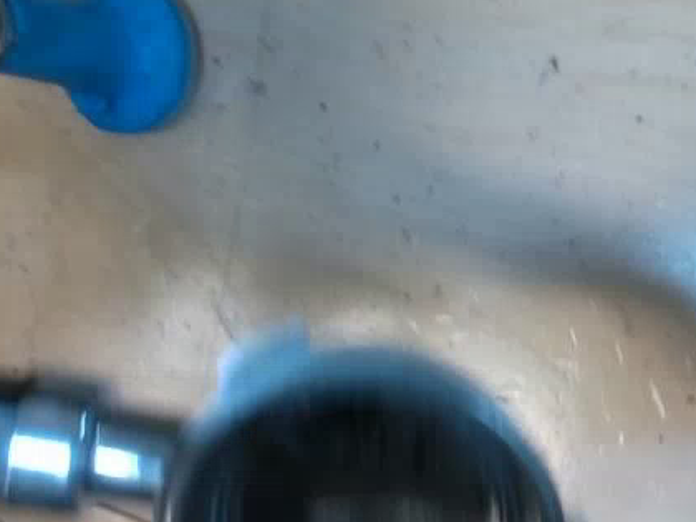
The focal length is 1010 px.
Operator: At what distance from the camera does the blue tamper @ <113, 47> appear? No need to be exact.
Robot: 13in
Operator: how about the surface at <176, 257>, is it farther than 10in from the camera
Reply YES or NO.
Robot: YES
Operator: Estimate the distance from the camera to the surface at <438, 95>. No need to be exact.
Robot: 12in
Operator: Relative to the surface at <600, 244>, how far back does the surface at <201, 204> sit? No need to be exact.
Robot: 2in
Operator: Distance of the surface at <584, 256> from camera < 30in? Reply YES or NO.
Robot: YES
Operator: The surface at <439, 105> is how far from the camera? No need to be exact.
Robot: 12in
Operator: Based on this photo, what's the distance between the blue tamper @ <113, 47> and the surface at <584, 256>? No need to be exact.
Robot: 6in
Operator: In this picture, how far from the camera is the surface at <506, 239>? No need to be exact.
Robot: 12in
